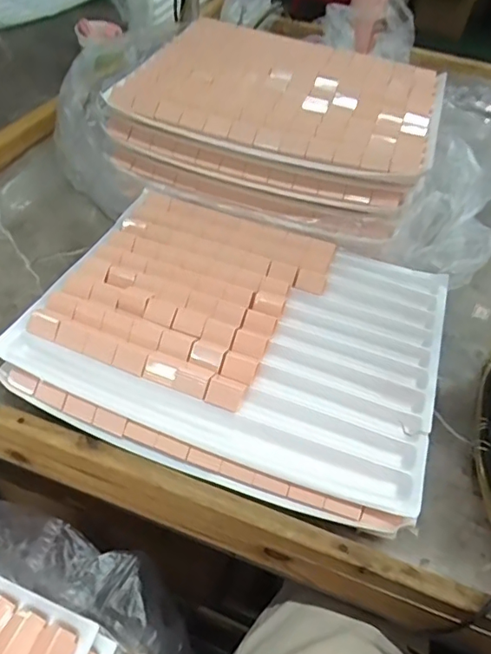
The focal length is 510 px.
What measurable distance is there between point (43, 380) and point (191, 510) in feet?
0.57

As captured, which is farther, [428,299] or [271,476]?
[428,299]

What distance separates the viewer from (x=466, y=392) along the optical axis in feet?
1.86

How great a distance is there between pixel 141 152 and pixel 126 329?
26.8 cm

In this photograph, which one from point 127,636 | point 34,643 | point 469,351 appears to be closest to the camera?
point 34,643

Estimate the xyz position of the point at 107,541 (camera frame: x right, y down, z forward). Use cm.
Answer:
(-23.2, 36.1, 85.9)

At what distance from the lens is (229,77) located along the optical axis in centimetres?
63.4

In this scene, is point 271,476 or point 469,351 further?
point 469,351

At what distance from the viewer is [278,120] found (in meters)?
0.58

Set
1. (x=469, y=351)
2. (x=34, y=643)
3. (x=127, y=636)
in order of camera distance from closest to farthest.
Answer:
(x=34, y=643) → (x=127, y=636) → (x=469, y=351)

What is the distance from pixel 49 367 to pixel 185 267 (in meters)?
0.19

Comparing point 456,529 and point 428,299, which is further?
point 428,299

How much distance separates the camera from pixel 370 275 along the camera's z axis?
604 millimetres

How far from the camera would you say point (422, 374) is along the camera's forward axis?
503 millimetres

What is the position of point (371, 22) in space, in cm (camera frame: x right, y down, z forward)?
(26.1, -62.9, 105.7)

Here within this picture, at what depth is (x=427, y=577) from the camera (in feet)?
1.33

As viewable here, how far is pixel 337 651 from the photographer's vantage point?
44.8 centimetres

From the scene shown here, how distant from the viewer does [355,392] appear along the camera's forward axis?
484 mm

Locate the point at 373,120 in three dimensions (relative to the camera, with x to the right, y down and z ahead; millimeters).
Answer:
(153, -247, 612)

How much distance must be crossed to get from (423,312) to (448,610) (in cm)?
29.0

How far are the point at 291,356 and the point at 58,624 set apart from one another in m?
0.30

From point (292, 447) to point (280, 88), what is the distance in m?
0.45

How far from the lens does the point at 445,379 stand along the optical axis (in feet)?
1.90
